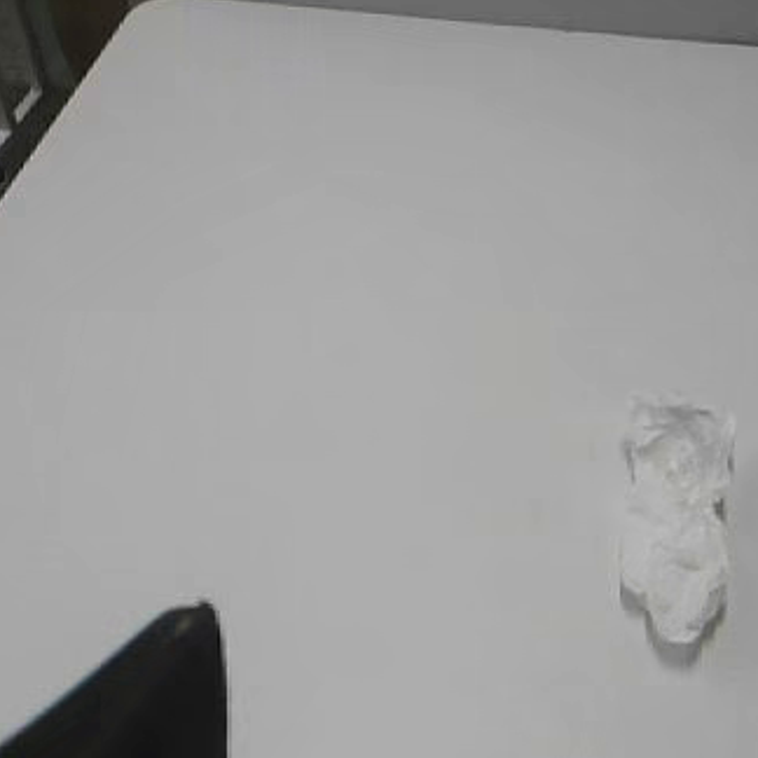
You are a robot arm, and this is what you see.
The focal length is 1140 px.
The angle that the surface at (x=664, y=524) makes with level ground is 14°.
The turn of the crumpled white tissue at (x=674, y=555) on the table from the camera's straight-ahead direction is 15°.
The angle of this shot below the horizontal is 46°.
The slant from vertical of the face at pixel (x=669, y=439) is 60°.
